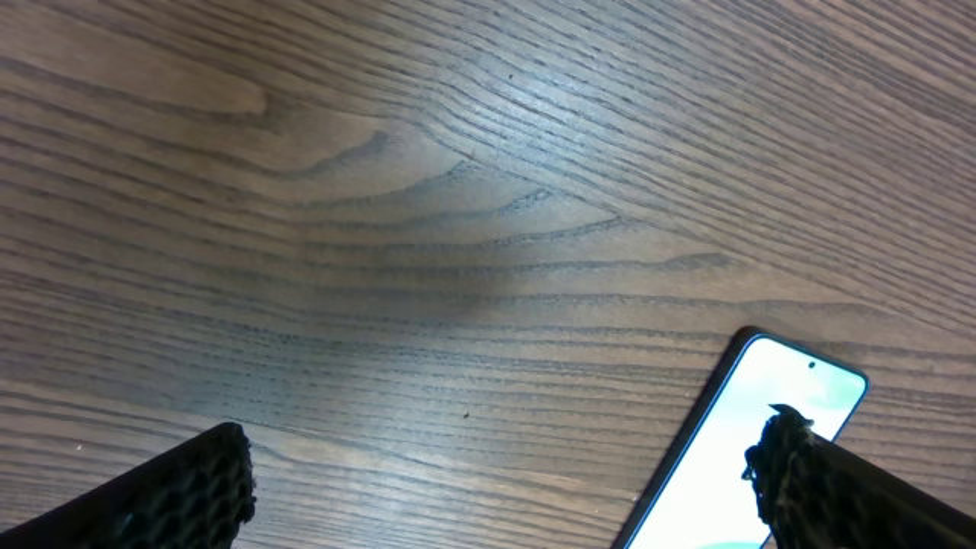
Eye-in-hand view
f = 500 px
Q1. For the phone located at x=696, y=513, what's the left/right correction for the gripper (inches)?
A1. Taken left-right from the claw, the phone located at x=696, y=513 is located 4.0 in right.

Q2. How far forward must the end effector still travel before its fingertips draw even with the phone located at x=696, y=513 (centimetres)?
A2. The axial distance from the jaws to the phone located at x=696, y=513 is 9.5 cm.

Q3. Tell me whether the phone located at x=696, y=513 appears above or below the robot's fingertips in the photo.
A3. The phone located at x=696, y=513 appears below the robot's fingertips in the photo.

